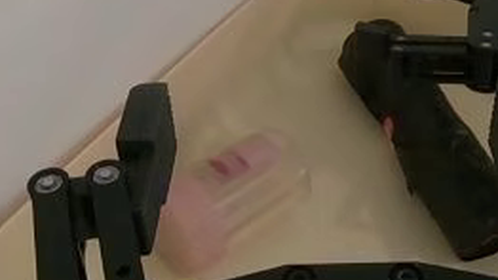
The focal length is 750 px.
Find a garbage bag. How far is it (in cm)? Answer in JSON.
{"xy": [447, 166], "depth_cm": 42.4}
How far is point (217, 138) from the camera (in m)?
0.448
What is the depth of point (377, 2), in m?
0.535
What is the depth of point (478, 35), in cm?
34.6
